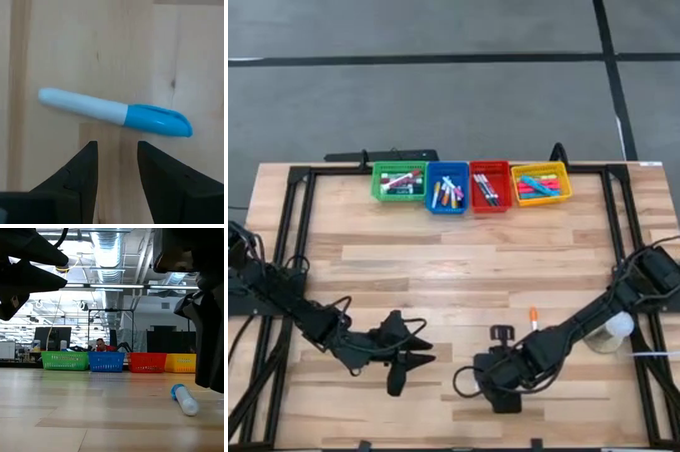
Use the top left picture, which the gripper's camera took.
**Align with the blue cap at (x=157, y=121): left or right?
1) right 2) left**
1

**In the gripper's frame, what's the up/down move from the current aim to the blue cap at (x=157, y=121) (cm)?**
Up by 1.3 centimetres.

